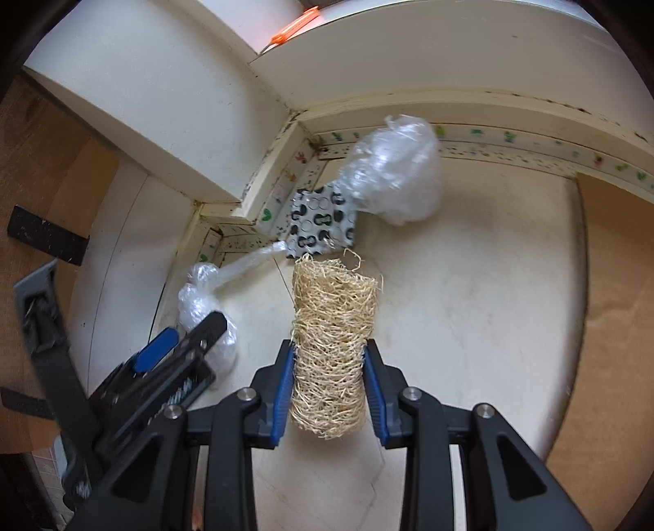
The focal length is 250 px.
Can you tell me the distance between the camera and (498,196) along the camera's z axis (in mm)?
122

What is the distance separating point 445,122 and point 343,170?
0.087 meters

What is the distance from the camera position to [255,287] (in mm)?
202

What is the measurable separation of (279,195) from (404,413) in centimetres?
18.0

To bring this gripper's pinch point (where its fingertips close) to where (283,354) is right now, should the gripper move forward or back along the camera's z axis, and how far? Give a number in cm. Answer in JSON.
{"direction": "back", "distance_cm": 2.6}

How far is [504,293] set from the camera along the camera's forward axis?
0.109 meters

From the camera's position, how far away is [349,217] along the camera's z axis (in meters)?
0.147

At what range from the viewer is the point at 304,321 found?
0.108m

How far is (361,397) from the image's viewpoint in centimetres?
10.1

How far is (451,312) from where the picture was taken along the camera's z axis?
4.80 inches

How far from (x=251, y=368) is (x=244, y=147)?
174 mm

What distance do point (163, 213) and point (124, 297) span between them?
92mm

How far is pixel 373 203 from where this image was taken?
0.126 metres

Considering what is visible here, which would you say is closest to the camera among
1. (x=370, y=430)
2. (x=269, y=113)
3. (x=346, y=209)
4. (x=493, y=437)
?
(x=493, y=437)

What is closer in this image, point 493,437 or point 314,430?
point 493,437

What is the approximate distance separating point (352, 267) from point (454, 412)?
10.9 cm

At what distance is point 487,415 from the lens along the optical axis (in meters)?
0.060

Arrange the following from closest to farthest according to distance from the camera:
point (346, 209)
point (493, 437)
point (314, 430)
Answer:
point (493, 437) → point (314, 430) → point (346, 209)

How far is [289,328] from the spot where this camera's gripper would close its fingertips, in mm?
52

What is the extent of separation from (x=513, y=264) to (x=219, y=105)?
21.9 cm

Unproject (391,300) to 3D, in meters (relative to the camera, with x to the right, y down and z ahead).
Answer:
(0.037, 0.011, 0.142)

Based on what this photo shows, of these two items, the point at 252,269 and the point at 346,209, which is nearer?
the point at 346,209

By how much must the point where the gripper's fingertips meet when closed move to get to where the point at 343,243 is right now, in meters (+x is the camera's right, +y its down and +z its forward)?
(0.008, -0.059, 0.021)

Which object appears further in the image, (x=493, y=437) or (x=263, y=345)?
(x=263, y=345)

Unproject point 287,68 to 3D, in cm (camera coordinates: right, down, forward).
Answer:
(-3.0, -16.1, 13.7)

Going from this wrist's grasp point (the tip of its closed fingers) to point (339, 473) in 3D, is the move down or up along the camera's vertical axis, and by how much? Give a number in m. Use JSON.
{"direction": "down", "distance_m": 0.083}

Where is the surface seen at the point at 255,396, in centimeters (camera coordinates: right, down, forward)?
(-2.4, 3.9, 7.5)
